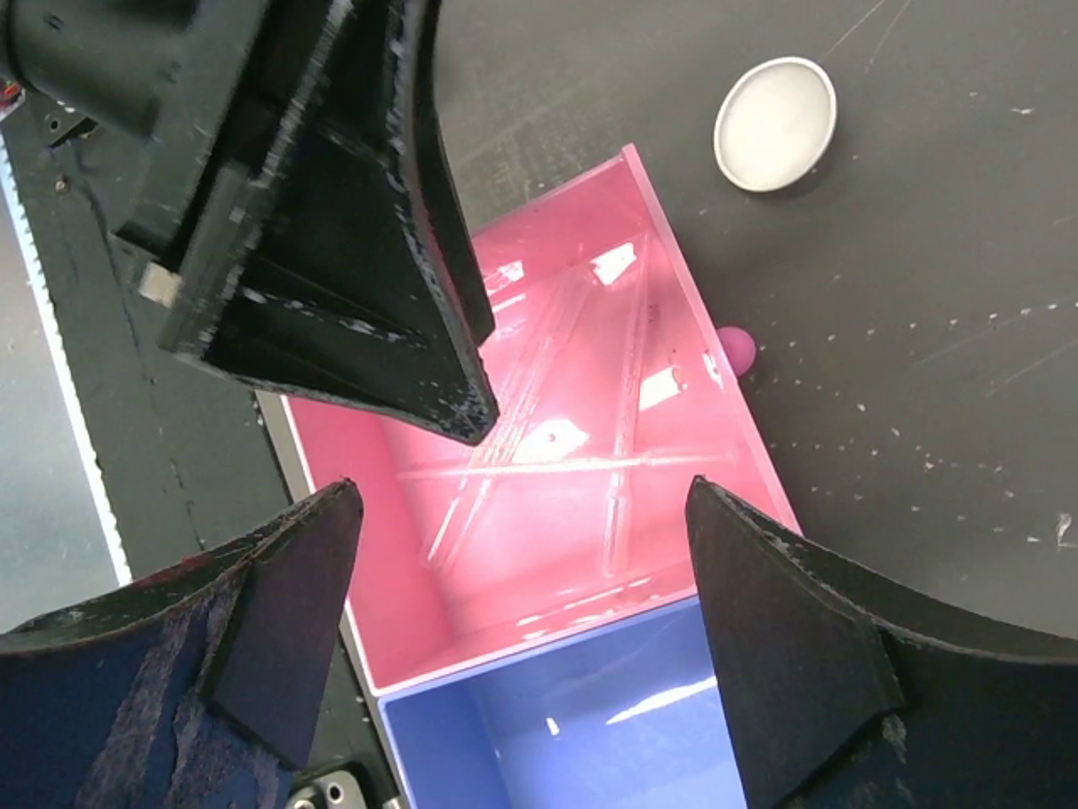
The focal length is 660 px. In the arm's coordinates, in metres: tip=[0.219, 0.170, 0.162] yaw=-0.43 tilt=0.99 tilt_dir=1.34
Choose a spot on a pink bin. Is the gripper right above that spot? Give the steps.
Pink bin: at (507, 546)
Going straight down, the gripper lands at: (627, 485)
Error right in the image ≈ -0.056 m
Error up in the image ≈ -0.029 m
Image right, in the arm's axes = (cos(yaw), sin(yaw)) = (cos(-0.43), sin(-0.43)) = (0.909, -0.417)
Image up, in the arm's axes = (-sin(yaw), cos(yaw)) = (0.417, 0.909)
Move = error right × image right + error up × image up = -0.056 × (0.909, -0.417) + (-0.029) × (0.417, 0.909) = (-0.063, -0.003) m
New position = tip + move = (0.219, 0.170) + (-0.063, -0.003) = (0.156, 0.167) m
Length of the move = √((-0.063)² + (-0.003)²) = 0.063 m
Lined up (within 0.02 m)? 0.063 ≥ 0.02, so no
